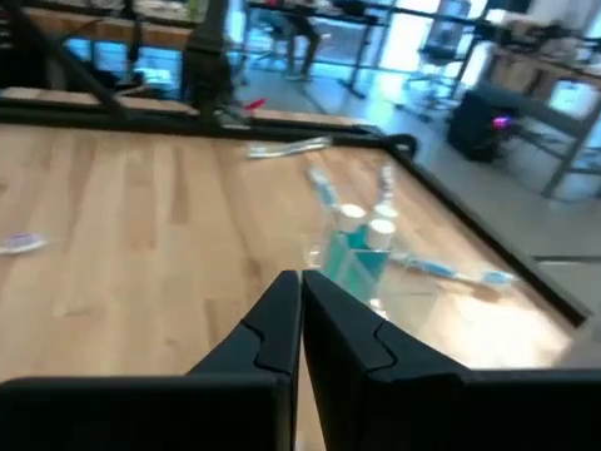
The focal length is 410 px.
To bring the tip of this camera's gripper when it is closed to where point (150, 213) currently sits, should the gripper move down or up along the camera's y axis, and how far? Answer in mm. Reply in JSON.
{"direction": "up", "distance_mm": 32}

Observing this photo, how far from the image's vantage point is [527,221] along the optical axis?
8.737ft

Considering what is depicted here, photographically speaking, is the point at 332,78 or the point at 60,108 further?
the point at 332,78

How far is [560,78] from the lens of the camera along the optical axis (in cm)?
302.8

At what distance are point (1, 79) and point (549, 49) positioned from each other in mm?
3743

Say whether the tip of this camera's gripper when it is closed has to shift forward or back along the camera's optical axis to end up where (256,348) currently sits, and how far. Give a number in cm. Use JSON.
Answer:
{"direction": "back", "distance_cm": 4.5}

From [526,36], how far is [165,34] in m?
3.366

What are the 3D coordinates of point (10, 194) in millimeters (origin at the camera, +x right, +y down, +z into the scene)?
(-345, -36, 457)

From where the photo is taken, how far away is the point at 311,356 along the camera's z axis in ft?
0.311

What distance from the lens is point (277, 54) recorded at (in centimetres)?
445.1

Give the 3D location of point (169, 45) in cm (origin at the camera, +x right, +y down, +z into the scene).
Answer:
(-49.1, -67.3, 148.4)

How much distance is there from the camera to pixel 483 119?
323.4cm

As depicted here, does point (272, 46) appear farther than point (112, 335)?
Yes

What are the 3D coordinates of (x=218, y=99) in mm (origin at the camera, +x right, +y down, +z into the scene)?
(-147, -223, 714)

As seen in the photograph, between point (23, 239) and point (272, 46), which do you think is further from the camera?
point (272, 46)

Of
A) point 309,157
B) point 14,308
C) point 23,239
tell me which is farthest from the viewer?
point 309,157

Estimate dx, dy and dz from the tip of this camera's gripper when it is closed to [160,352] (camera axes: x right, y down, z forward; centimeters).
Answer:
(-11.7, 8.7, 21.8)

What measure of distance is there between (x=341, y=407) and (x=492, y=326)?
42.9 cm

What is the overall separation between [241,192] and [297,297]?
0.502m

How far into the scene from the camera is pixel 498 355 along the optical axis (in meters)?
0.415

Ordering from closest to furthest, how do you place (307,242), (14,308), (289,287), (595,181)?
(289,287)
(14,308)
(307,242)
(595,181)

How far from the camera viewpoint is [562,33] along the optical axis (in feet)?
10.823

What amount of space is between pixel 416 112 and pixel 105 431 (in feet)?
14.764

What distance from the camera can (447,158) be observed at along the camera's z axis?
3.312m

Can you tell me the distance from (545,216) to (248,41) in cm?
323.4

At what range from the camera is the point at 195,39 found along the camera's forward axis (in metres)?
0.658

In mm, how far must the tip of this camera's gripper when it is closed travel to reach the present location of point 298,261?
365
